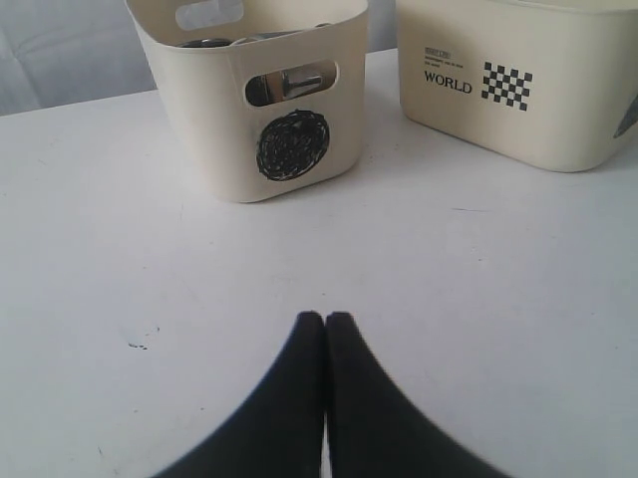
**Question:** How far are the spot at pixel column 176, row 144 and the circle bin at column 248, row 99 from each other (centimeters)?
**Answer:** Around 21 cm, point to point.

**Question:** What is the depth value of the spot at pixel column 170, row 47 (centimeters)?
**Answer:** The camera is 33 cm from the spot at pixel column 170, row 47.

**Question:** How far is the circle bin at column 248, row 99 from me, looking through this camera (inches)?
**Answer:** 15 in from the camera.

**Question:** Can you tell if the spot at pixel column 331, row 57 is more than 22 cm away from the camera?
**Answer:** Yes.

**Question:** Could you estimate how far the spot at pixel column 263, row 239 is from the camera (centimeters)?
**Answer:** Depth: 39 cm.

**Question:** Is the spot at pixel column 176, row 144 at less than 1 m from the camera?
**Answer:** Yes.

